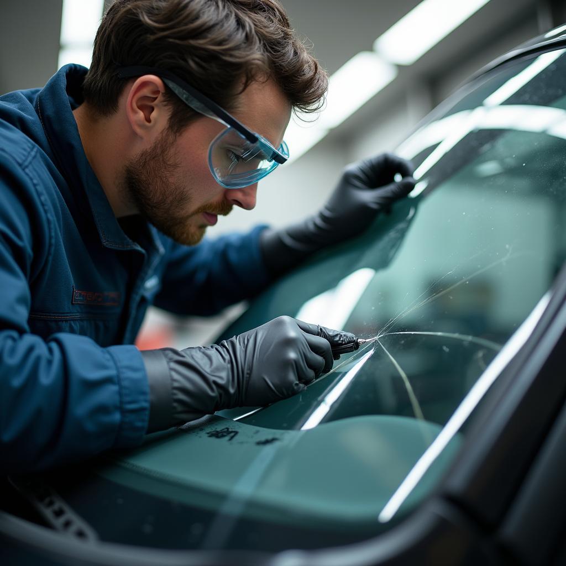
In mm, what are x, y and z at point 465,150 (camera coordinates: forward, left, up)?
(1158, -450, 327)

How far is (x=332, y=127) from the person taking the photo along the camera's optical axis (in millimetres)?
5043

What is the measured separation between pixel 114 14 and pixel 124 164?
349 millimetres

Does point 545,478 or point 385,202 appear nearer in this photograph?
point 545,478

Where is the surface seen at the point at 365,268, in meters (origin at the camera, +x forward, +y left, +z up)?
(1.09, -0.19, 0.03)

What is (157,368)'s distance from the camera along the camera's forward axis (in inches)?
31.0

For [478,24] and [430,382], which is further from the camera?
[478,24]

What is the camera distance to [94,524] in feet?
1.80

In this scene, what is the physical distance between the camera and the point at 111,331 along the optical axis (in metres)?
1.22

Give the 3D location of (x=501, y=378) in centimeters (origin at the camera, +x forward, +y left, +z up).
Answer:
(56, -26, -11)

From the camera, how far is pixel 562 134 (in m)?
0.94

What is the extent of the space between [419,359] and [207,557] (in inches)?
16.2

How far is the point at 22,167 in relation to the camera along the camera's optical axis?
0.89m

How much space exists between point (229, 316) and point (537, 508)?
5.69 m

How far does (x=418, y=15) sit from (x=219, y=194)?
2717 mm

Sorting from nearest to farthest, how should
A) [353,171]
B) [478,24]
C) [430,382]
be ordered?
[430,382]
[353,171]
[478,24]

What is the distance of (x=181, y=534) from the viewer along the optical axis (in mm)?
505

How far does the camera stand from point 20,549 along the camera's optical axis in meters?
0.52

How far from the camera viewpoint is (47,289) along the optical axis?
3.18 feet

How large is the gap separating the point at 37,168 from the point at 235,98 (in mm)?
432

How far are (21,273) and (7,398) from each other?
0.74ft

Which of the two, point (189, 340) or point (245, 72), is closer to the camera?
point (245, 72)

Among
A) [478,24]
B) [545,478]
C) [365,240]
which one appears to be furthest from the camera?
[478,24]
